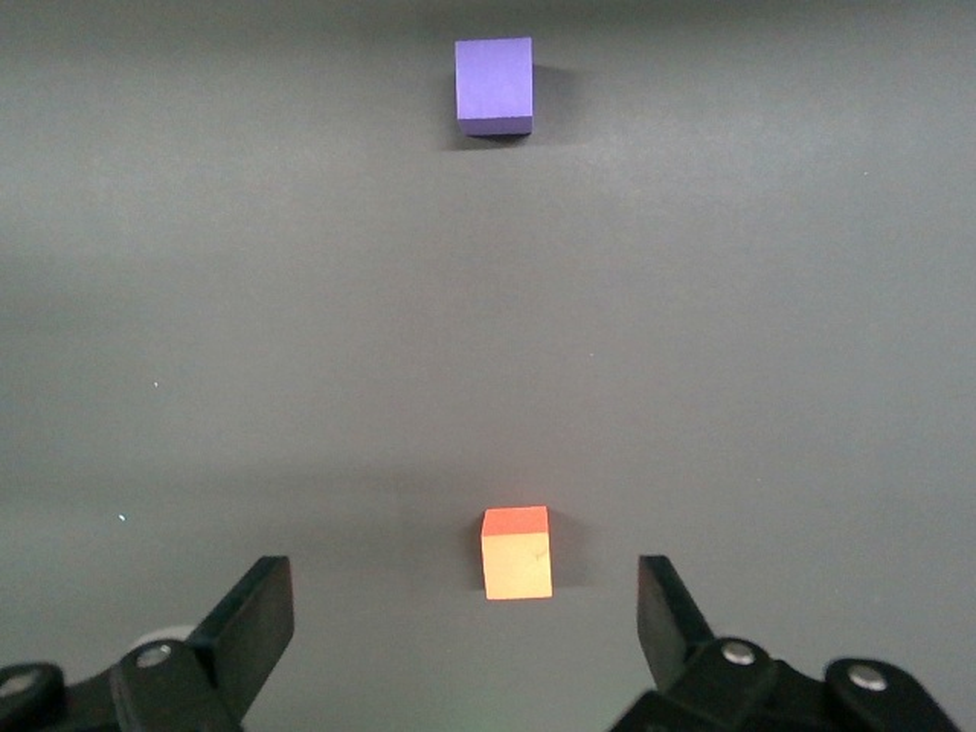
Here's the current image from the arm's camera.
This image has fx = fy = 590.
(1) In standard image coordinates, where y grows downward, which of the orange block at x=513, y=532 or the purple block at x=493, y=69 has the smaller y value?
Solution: the purple block
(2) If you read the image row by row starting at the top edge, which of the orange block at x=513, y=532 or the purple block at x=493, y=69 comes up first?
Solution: the purple block
